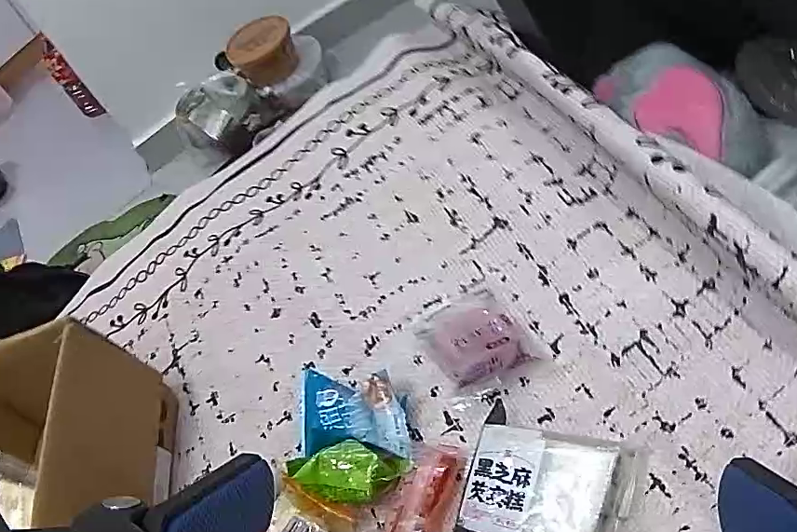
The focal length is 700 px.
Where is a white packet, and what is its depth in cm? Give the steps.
Pixel: (536, 491)
Edges: (470, 474), (623, 511)
Span in pixels = sqrt((623 - 470)^2 + (511 - 474)^2) = 157 px
Real span: about 6.7 cm
Distance from the camera = focal length * real span / span in pixels = 700 * 6.7 / 157 = 29.9 cm
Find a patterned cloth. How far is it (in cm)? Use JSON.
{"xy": [435, 199], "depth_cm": 41.4}
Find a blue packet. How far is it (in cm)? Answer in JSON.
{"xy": [342, 410], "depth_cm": 32.8}
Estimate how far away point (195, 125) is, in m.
1.194
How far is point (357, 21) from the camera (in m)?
1.404
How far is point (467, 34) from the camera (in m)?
0.438
